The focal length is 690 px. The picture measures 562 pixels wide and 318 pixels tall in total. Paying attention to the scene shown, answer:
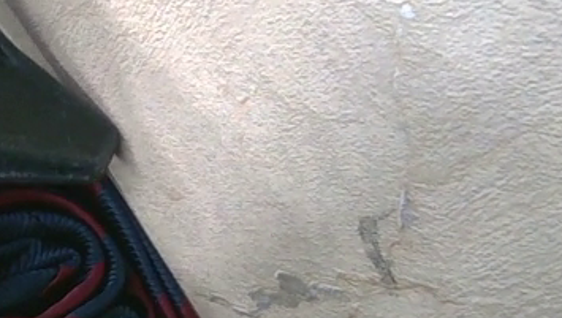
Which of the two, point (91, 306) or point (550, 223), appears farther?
point (91, 306)

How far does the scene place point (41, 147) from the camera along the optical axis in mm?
116

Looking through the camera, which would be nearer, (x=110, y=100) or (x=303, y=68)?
(x=303, y=68)

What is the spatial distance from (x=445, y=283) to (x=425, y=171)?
17 millimetres

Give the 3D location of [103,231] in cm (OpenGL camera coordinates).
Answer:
(-3.7, -1.5, -13.9)

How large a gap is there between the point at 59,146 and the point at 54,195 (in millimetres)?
21

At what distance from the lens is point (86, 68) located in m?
0.134

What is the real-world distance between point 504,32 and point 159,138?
64 mm

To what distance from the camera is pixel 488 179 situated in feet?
0.318

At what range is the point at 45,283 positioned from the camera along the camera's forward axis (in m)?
0.132

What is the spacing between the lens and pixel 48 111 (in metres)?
0.123

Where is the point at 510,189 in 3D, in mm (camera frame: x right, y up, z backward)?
(29, -4, -96)

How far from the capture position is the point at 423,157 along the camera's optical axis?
0.101 meters

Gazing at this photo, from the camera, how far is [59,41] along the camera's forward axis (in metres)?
0.136

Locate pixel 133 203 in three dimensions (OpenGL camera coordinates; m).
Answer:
(-0.031, -0.009, -0.139)

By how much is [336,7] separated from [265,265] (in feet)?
0.157

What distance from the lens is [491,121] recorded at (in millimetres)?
94

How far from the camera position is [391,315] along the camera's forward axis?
0.112m

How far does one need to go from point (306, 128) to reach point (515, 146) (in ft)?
0.099
